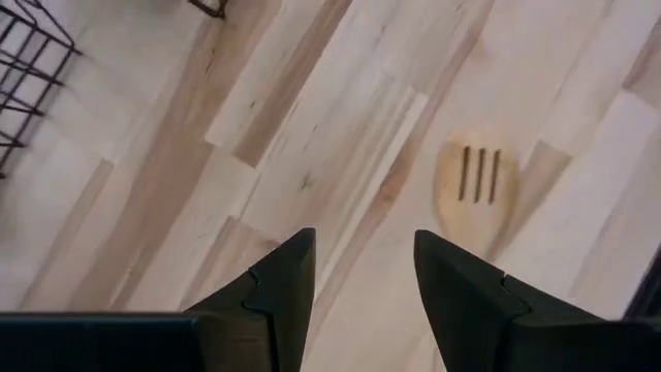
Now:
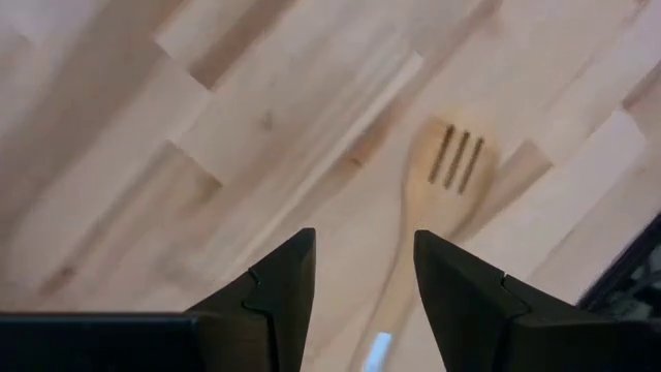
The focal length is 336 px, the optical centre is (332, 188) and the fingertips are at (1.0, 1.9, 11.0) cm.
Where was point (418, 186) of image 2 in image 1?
[450, 206]
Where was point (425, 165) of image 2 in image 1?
[452, 187]
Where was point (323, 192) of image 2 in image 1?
[367, 230]
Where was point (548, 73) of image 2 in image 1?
[543, 78]
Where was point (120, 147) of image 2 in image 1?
[192, 229]
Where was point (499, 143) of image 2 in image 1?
[515, 150]
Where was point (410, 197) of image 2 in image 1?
[445, 218]
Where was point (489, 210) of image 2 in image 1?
[521, 213]
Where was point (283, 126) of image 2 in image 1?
[320, 182]
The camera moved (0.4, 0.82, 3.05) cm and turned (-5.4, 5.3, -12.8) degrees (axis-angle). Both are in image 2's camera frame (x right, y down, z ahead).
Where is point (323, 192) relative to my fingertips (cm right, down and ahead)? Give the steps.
Same point in image 1: (367, 230)
Lens distortion: small
With the camera's turn undone = (367, 230) rotated by (5.4, -5.3, 12.8) degrees = (329, 201)
Disparity in y = 201 - 192 = 9 px, too small to triangulate
Depth by eye ≈ 23.2 cm
Right of the camera = (x - centre x) * depth / focal length = (323 - 332) * 23.2 / 336 = -0.6 cm
Down from the camera = (y - centre y) * depth / focal length = (192 - 188) * 23.2 / 336 = 0.3 cm
From the fingertips = (right, down, depth) - fingertips = (-0.6, 0.3, 23.2) - (1.0, 1.9, 11.0) = (-1.6, -1.6, 12.2) cm
Would closing now pinch that exact spot? no
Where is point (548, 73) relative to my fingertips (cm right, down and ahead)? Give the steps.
Same point in image 1: (543, 78)
Lens distortion: small
With the camera's turn undone = (543, 78) rotated by (5.4, -5.3, 12.8) degrees = (529, 95)
Disparity in y = 95 - 73 = 22 px
Pixels from centre = 95 - 188 = -93 px
Depth = (focal length * move down - pixels from centre * move ahead) / disparity = (336 * 0.82 - (-93) * 3.05) / 22 = (275.52 - (-283.65)) / 22 = 559.17 / 22 = 25.4 cm
Right of the camera ≈ 16.6 cm
Down from the camera ≈ -8.8 cm
From the fingertips = (right, down, depth) - fingertips = (16.6, -8.8, 25.4) - (1.0, 1.9, 11.0) = (15.6, -10.7, 14.4) cm
Would closing now pinch that exact spot? no
